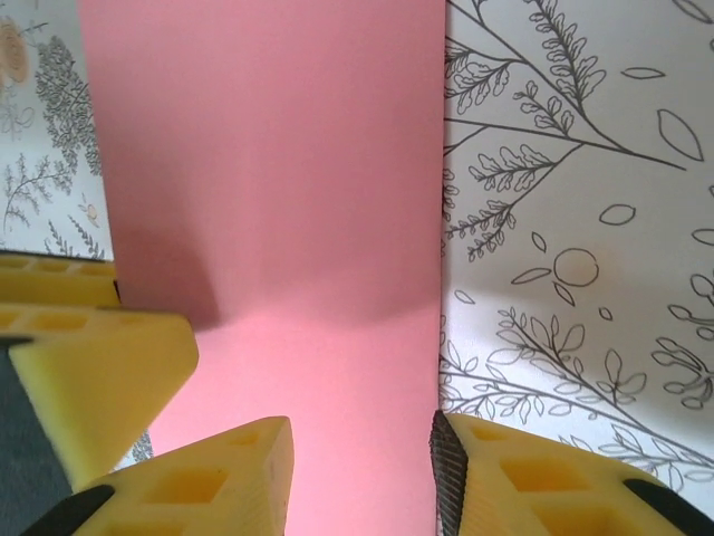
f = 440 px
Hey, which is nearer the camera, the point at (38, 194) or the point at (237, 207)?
The point at (237, 207), by the look of it.

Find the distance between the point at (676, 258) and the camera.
Estimated at 8.4 centimetres.

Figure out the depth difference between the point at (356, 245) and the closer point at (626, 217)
The point at (356, 245) sits 2.7 centimetres further back.

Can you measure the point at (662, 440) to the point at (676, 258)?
That's roughly 4.1 centimetres.

